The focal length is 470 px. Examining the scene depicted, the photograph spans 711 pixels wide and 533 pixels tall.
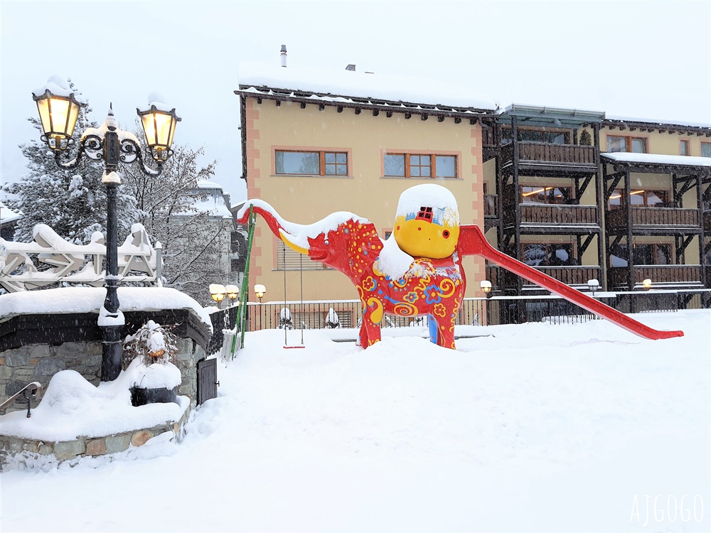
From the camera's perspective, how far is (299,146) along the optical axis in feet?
52.4

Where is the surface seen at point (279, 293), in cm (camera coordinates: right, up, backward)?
(-248, -87, -1538)

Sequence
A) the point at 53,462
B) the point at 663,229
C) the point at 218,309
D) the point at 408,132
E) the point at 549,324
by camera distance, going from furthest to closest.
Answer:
the point at 663,229 → the point at 408,132 → the point at 549,324 → the point at 218,309 → the point at 53,462

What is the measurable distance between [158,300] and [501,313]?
1446 centimetres

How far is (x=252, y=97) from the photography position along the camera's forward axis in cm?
1523

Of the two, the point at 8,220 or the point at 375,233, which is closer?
the point at 375,233

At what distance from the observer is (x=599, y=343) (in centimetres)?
846

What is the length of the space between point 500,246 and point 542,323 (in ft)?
17.3

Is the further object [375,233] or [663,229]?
[663,229]

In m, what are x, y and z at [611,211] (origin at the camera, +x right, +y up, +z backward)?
(11.35, 2.45, -21.02)

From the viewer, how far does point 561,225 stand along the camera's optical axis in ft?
62.4

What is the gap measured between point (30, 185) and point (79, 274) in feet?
26.0

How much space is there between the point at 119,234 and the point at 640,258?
73.6 feet

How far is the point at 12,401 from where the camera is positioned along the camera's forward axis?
15.4 feet

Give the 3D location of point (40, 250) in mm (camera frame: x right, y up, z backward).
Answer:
(-4466, 227, -6715)

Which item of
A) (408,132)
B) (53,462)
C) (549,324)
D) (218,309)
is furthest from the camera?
(408,132)

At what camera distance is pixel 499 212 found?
1895cm

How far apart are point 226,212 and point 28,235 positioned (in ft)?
73.5

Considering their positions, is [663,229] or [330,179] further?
[663,229]

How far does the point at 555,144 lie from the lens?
1920 centimetres

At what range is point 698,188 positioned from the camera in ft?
69.7

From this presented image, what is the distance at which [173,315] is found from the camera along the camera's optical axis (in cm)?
548

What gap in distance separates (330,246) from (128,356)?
4.69 metres
